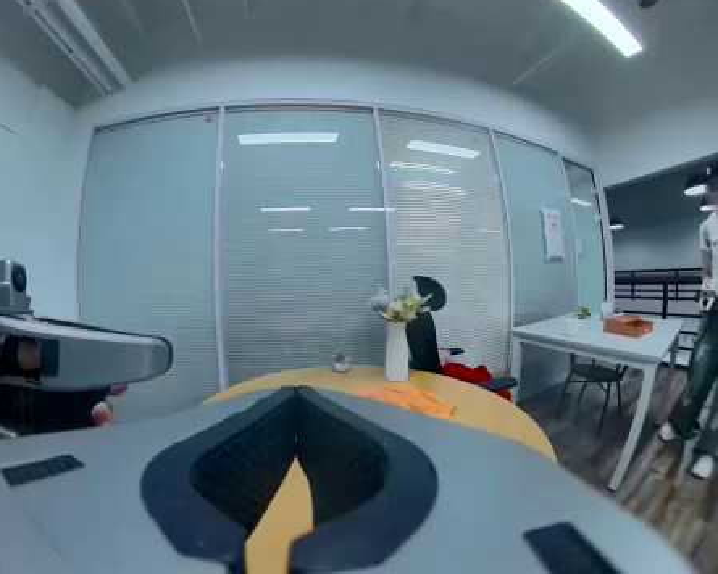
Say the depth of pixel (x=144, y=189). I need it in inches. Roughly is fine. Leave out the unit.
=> 43
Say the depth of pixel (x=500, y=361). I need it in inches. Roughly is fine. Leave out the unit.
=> 76
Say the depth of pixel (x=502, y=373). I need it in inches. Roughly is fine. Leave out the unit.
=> 77
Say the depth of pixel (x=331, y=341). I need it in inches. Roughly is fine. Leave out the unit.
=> 60
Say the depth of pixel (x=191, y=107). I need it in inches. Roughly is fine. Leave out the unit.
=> 44
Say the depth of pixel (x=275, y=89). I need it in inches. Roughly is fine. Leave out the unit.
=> 52
